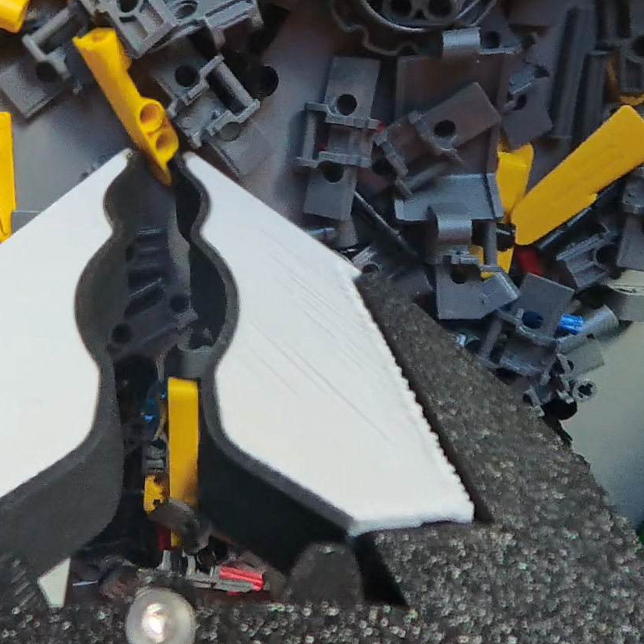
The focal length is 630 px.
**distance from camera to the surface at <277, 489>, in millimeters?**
approx. 72 mm

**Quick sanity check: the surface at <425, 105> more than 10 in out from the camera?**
nope

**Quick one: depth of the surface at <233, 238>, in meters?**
approx. 0.105 m

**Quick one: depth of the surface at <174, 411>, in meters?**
approx. 0.168 m

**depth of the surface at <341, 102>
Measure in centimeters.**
approx. 15.0 cm

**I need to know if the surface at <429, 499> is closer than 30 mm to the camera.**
nope

